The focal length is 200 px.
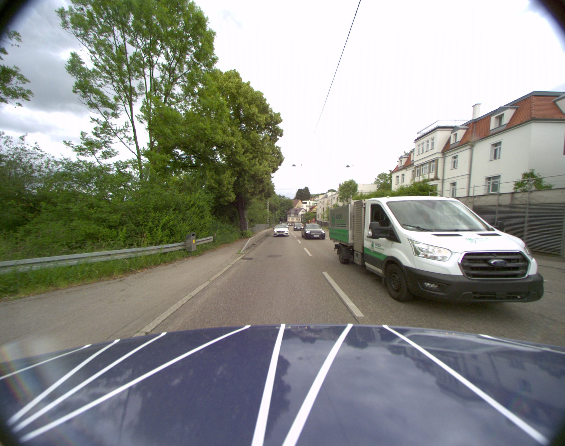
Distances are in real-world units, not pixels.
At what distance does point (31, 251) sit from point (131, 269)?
11.3ft

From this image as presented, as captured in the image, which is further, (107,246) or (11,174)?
(11,174)

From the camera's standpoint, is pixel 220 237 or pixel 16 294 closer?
pixel 16 294

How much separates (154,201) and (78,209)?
9.26 feet

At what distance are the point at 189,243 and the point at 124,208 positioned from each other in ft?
9.12

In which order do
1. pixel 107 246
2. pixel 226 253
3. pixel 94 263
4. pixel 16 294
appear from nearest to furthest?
1. pixel 16 294
2. pixel 94 263
3. pixel 107 246
4. pixel 226 253

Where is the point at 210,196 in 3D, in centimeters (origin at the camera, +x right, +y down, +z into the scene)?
(-488, -192, 1327)

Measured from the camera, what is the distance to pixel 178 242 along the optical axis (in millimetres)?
9051

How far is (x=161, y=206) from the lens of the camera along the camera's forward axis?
7977 mm

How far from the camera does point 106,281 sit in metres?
5.91

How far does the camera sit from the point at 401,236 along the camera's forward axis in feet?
15.8

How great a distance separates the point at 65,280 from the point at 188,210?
5.50 metres

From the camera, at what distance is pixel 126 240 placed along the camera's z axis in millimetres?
7234

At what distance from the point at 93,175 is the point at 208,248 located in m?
5.60

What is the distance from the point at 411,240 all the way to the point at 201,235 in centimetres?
1050

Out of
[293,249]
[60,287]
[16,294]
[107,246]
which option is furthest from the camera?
[293,249]

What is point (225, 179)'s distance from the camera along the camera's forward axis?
13383mm

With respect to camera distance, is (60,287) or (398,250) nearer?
(398,250)

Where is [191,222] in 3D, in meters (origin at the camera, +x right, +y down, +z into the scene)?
(-4.73, -0.14, 10.22)

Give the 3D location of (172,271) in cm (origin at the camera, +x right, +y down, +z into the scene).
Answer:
(-406, 167, 725)

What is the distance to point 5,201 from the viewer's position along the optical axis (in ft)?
26.3

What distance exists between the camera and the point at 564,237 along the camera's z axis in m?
9.44

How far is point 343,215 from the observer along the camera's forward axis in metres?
6.63
